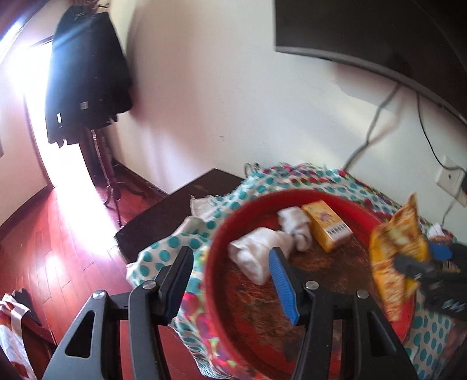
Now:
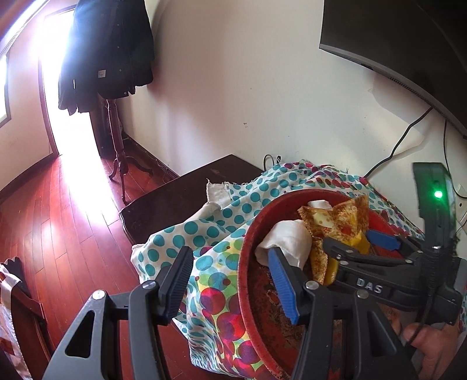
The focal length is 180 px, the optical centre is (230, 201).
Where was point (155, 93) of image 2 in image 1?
[137, 118]
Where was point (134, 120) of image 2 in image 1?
[121, 146]
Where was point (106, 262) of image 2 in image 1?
[109, 285]
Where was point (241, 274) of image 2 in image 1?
[205, 276]
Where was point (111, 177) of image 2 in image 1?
[106, 204]
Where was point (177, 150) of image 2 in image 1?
[165, 171]
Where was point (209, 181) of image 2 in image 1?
[193, 197]
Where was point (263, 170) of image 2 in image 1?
[244, 179]
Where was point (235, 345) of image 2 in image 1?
[211, 344]
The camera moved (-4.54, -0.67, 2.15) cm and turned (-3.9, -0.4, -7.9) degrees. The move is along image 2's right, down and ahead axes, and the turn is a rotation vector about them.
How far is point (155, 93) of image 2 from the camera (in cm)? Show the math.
Match in image 1: (137, 118)
Lens distortion: too large to triangulate
Depth by eye ~ 91.9 cm
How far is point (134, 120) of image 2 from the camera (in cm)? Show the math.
Match in image 1: (121, 146)
Lens distortion: too large to triangulate
Depth by eye ~ 134.3 cm
